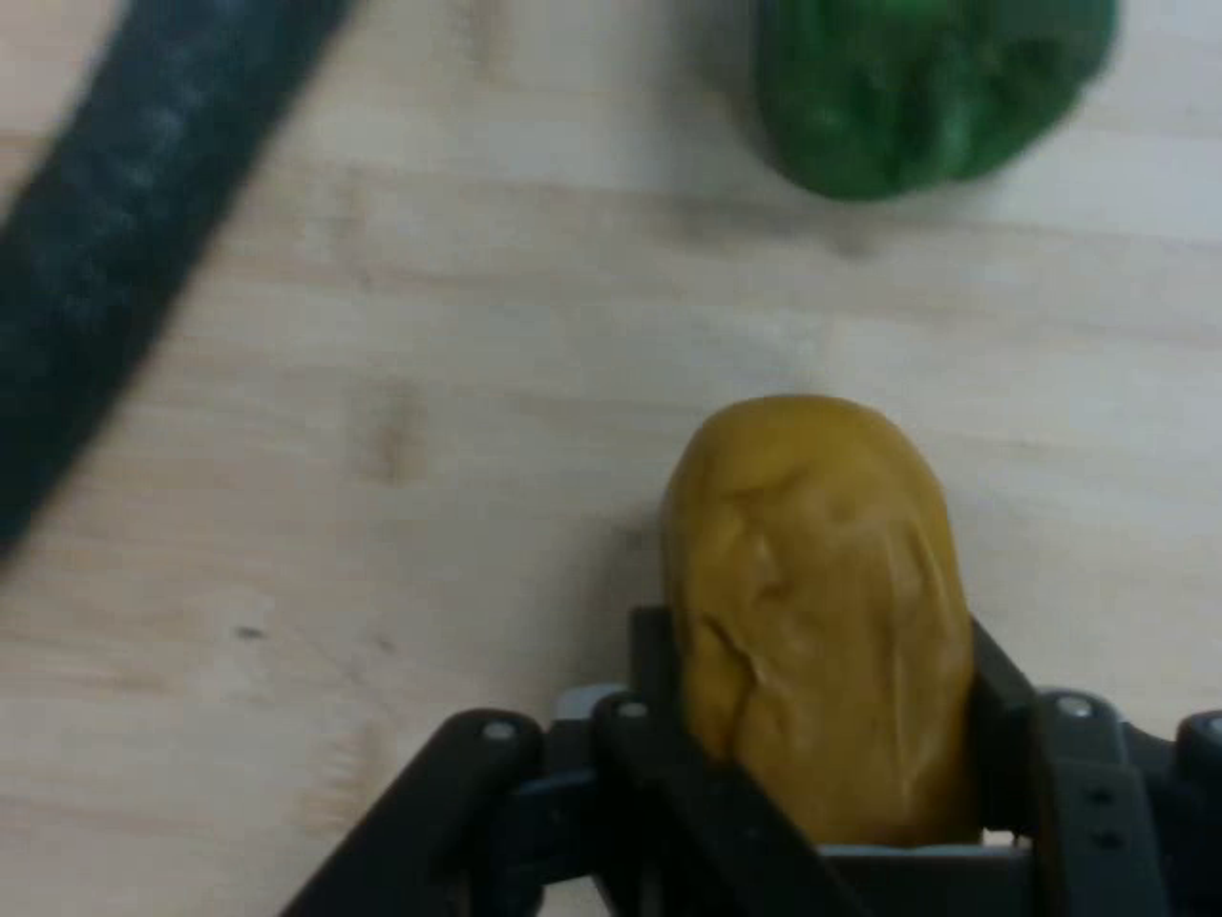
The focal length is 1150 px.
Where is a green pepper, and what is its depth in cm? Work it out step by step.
Location: (888, 96)
Endpoints: (758, 100), (1075, 100)
Size in pixels = 1075 − 758 = 317 px
True size ≈ 5.8 cm
Depth = focal length × true size / size in pixels = 1150 × 5.8 / 317 = 21.0 cm
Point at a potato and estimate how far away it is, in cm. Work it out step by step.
Location: (812, 572)
Endpoints: (676, 635), (967, 611)
Size in pixels = √((967 − 676)² + (635 − 611)²) = 292 px
True size ≈ 3.9 cm
Depth = focal length × true size / size in pixels = 1150 × 3.9 / 292 = 15.4 cm
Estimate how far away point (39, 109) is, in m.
0.255
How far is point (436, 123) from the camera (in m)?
0.252
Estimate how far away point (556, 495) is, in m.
0.237
